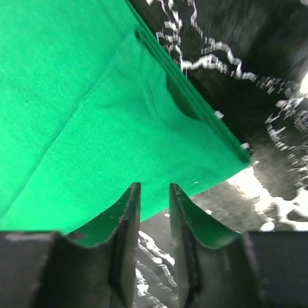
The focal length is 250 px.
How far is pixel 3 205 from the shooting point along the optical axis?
1.065 ft

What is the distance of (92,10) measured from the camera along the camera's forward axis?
0.162 m

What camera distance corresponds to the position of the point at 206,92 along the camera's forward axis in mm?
155

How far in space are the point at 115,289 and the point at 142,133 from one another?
128 millimetres

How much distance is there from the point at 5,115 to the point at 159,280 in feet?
0.741

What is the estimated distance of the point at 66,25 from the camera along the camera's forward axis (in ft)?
0.571

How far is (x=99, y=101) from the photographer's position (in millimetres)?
190

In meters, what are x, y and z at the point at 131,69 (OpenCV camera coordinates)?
(-0.015, -0.056, 0.168)

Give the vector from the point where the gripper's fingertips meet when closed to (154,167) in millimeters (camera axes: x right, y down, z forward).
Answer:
(0, -11, 45)

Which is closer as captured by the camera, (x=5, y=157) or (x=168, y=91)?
(x=168, y=91)

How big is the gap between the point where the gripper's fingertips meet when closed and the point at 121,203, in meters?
0.040

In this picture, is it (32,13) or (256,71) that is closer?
(256,71)

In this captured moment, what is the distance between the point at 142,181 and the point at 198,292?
0.468ft

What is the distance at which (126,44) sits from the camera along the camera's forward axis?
16.2cm

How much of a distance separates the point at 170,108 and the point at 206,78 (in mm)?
31

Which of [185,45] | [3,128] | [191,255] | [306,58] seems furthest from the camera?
[3,128]

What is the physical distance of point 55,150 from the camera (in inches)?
9.19

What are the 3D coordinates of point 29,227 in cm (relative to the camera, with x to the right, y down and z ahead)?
(-15.7, 9.3, 31.6)

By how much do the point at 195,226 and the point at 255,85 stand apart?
0.096 meters

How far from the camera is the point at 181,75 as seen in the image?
156 millimetres

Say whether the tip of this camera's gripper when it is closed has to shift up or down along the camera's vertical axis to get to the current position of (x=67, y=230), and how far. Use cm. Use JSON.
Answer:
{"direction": "down", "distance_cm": 6.5}

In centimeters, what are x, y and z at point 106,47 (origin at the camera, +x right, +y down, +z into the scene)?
(-3.2, -7.2, 16.9)

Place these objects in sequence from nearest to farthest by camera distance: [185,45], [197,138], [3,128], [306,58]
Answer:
[306,58] → [185,45] → [197,138] → [3,128]

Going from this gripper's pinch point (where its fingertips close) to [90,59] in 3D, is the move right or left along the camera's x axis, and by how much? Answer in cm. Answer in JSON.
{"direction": "left", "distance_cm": 4.5}

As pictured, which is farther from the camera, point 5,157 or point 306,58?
point 5,157

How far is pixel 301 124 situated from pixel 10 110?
241 mm

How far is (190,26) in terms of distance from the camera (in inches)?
5.60
